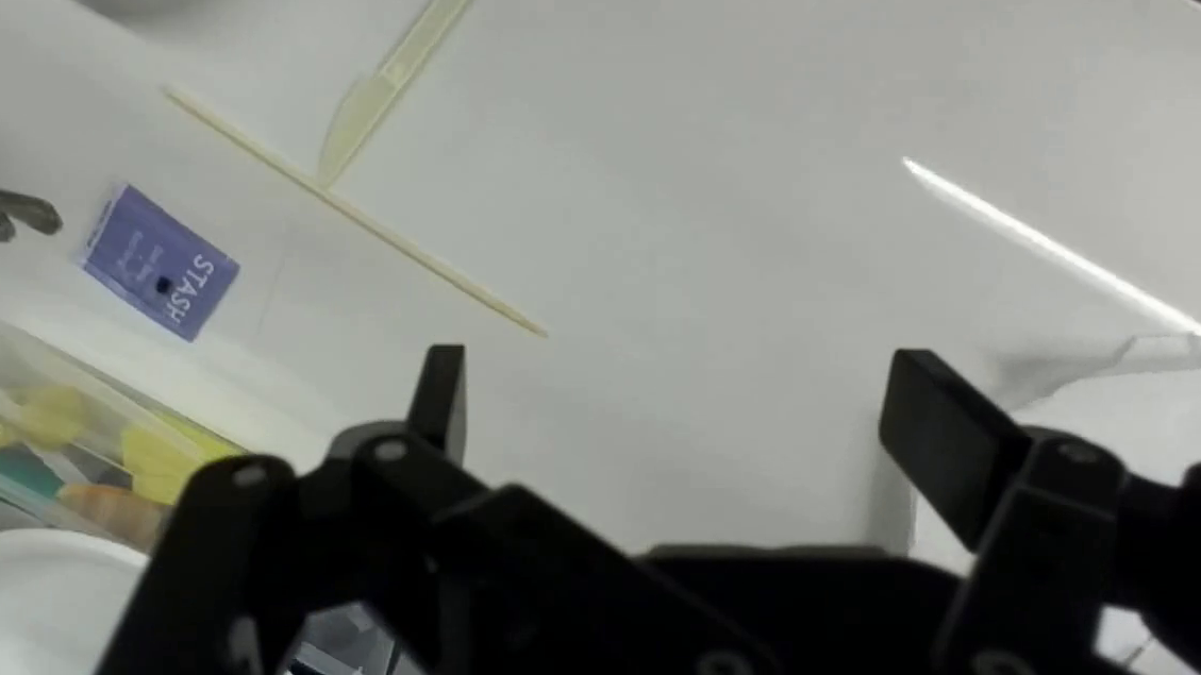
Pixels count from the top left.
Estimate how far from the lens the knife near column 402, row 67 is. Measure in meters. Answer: 0.352 meters
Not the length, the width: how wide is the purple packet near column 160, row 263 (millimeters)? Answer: 76 millimeters
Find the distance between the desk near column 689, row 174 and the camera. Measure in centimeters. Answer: 34.5 centimeters
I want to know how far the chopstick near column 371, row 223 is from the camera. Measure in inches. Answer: 15.4 inches
